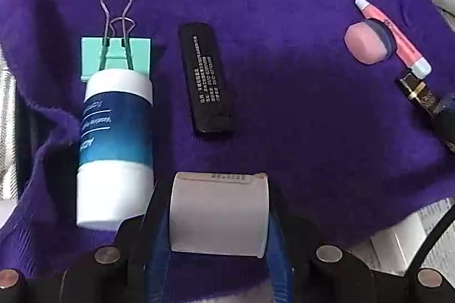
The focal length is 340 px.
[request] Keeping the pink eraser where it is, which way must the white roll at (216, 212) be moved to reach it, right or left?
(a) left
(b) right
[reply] (b) right
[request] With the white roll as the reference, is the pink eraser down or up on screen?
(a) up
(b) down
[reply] (a) up
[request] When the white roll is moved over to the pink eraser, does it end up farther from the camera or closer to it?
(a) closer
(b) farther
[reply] (b) farther
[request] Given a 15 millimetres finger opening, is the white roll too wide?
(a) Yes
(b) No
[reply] (a) Yes
